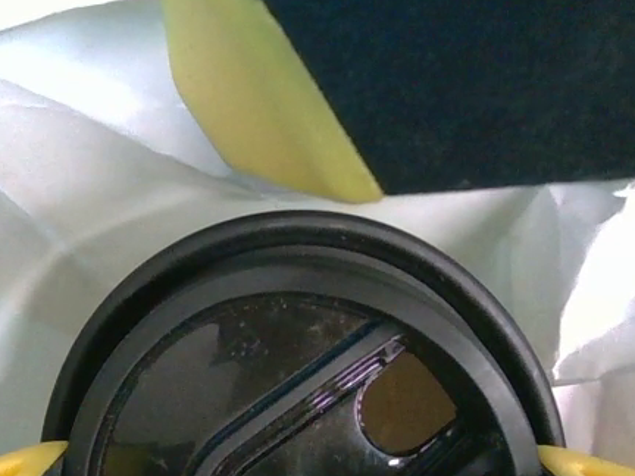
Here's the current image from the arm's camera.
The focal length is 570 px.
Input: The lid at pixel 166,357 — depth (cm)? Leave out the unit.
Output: 8.5
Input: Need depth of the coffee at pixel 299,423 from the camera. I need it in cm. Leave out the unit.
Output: 8.5
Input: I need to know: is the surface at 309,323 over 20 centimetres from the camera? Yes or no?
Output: no
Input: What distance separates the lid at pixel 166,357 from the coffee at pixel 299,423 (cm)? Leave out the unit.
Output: 2.2
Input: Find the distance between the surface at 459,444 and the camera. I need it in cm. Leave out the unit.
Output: 8.5
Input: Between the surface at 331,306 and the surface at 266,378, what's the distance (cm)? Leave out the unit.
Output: 1.5
